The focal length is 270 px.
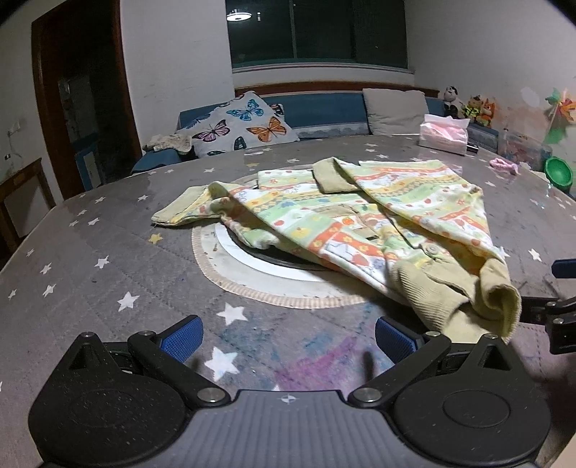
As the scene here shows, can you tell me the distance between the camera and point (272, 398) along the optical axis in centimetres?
5.9

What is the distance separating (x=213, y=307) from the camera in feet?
0.662

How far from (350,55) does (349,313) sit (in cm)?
299.4

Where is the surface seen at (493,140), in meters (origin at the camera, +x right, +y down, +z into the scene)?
(1.558, -0.870, 1.479)

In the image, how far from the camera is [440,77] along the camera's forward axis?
195.2 cm

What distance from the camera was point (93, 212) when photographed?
0.389m

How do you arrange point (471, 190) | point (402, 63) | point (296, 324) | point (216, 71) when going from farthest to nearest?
1. point (402, 63)
2. point (216, 71)
3. point (471, 190)
4. point (296, 324)

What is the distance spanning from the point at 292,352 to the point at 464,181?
36.7cm

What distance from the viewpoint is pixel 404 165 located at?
16.57 inches

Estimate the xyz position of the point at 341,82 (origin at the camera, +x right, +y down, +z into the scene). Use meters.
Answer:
(0.459, -1.522, 2.001)

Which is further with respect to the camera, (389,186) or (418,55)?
(418,55)

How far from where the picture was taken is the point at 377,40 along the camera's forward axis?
2118 millimetres

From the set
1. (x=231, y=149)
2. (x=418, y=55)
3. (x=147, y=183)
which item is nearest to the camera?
(x=147, y=183)

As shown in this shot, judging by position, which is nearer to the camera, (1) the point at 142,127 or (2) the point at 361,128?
(1) the point at 142,127

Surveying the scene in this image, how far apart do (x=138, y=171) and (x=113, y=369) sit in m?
1.259

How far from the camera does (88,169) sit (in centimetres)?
228.8

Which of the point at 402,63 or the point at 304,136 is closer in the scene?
the point at 304,136

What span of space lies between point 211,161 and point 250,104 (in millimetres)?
1209

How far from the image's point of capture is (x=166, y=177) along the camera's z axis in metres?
0.479

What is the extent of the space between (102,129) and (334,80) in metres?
3.091

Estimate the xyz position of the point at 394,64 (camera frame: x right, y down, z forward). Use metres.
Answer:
(1.182, -2.144, 2.314)

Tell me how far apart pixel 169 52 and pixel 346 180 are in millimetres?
1865

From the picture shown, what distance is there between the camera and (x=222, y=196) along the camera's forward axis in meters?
0.325
